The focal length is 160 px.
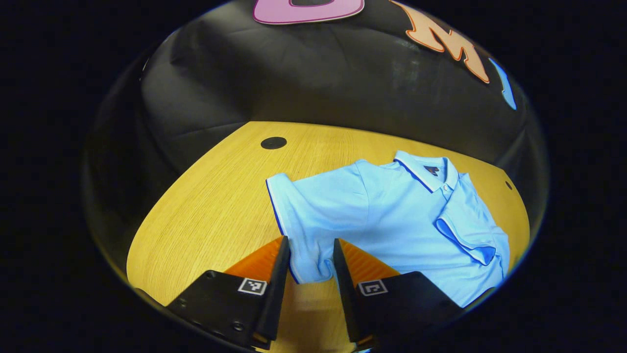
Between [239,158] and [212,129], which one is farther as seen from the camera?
[212,129]

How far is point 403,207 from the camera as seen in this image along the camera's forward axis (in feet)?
0.607

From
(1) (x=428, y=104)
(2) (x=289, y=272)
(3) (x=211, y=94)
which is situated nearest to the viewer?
(2) (x=289, y=272)

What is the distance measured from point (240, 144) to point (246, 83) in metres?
0.217

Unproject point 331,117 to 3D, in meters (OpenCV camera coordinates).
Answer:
(0.047, -0.181, 0.371)

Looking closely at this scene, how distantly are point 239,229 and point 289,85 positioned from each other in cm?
36.8

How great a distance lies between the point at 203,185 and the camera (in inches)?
7.57

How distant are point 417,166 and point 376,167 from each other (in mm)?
94

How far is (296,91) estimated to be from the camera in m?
0.330

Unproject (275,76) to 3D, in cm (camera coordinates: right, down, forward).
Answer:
(-9.6, -29.3, 30.2)

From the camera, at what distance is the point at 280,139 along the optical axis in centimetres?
30.7

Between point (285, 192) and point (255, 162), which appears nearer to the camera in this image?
point (285, 192)

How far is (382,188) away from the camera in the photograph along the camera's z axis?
0.698ft

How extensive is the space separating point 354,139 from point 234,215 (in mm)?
287

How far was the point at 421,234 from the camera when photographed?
0.148m

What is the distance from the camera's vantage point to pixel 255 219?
6.18 inches

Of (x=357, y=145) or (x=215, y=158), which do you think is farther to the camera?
(x=357, y=145)

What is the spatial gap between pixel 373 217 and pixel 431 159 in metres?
0.240

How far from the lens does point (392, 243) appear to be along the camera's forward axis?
0.465 ft

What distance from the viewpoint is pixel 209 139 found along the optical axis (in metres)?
0.430

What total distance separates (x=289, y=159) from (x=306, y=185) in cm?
6.9

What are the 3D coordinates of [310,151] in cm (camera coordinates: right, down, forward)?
(-0.5, -5.7, 27.6)

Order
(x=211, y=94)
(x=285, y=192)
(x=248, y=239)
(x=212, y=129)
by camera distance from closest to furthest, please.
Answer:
(x=248, y=239)
(x=285, y=192)
(x=211, y=94)
(x=212, y=129)
